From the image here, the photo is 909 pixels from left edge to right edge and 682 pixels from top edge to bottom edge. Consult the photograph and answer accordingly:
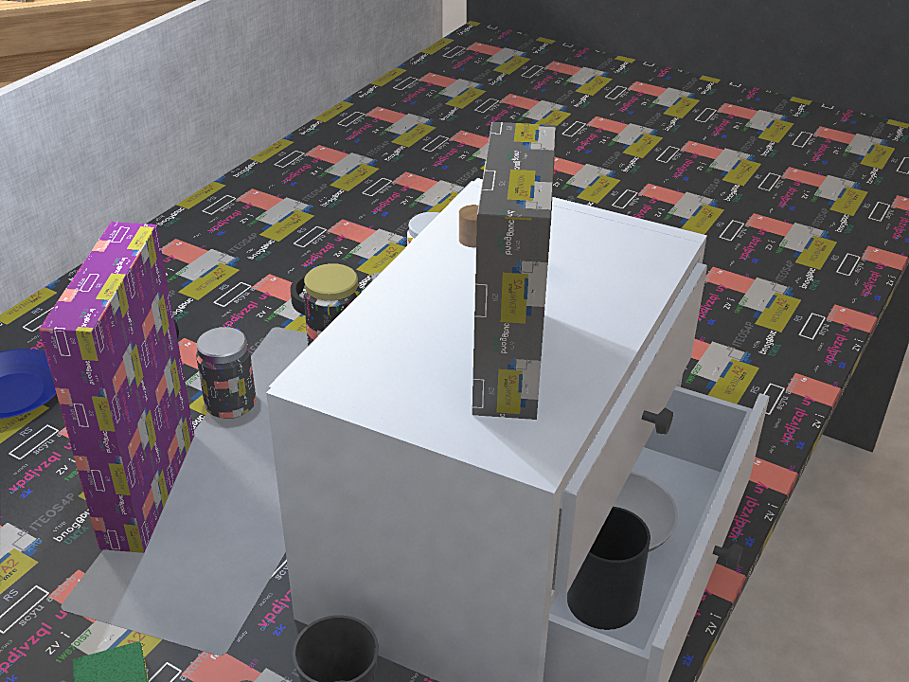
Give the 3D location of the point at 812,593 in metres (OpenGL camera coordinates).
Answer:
(0.753, -0.530, -2.315)

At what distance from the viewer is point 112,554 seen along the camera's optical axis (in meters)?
1.289

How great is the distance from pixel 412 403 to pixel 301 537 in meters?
0.217

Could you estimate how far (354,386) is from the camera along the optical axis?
1028mm

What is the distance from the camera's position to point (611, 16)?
2422mm

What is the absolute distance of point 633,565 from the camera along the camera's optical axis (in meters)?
1.129

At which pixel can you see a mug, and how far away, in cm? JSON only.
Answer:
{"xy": [610, 582], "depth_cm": 113.8}

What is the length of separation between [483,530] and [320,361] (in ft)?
0.745

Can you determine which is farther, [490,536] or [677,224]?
[677,224]

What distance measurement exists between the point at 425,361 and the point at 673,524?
392 millimetres

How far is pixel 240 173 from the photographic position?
2.016 m

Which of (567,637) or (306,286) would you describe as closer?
(567,637)

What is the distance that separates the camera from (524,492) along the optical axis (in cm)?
93.6

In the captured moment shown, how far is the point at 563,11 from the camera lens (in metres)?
2.476

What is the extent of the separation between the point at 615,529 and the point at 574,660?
0.170 metres

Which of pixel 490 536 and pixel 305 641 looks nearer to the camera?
pixel 490 536

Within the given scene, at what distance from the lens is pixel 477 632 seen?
1.076 meters

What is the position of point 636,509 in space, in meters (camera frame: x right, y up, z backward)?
(0.218, -0.201, -1.318)
